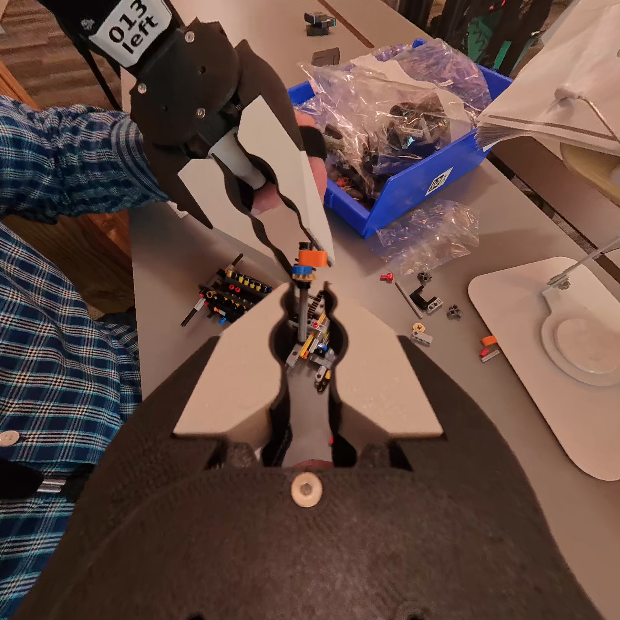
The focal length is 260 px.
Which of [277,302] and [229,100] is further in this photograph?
[229,100]

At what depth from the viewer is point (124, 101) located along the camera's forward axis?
54.5 cm

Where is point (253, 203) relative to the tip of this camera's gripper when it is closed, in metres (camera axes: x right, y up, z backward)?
(-0.044, 0.067, -0.048)

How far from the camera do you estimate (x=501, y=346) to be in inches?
11.44

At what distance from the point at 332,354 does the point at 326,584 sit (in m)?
0.243

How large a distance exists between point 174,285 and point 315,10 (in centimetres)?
95.4

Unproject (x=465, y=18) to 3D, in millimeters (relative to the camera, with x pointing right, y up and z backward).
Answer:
(1019, 1913, -1709)

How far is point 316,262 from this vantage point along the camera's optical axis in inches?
5.32

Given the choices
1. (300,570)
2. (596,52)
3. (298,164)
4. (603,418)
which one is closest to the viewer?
(300,570)

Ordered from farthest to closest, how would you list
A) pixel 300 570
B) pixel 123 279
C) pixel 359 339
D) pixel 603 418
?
1. pixel 123 279
2. pixel 603 418
3. pixel 359 339
4. pixel 300 570

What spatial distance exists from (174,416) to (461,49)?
263.8 centimetres

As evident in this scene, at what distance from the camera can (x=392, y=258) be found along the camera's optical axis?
0.344m

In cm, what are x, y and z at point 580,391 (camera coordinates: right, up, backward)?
(27.9, -8.4, -26.8)

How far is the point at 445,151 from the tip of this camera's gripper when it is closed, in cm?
26.5

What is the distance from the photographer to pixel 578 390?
268 mm

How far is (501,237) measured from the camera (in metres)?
0.365

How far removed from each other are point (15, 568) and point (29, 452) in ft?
0.216

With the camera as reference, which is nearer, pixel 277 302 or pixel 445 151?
pixel 277 302

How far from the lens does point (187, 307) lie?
31.9 cm

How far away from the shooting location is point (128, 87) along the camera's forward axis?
0.561 m

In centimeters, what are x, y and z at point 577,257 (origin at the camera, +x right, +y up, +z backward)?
(35.7, 7.1, -34.8)

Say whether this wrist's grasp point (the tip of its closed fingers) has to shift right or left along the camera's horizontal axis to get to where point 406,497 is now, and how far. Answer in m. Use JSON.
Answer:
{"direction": "right", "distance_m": 0.017}

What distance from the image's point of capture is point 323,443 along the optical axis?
0.252 metres

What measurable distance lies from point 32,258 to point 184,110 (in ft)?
0.707

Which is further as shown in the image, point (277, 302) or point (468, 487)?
point (277, 302)

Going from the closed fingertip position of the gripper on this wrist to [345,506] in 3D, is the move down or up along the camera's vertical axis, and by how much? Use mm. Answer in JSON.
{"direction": "down", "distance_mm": 51}

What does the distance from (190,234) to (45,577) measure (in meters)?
0.384
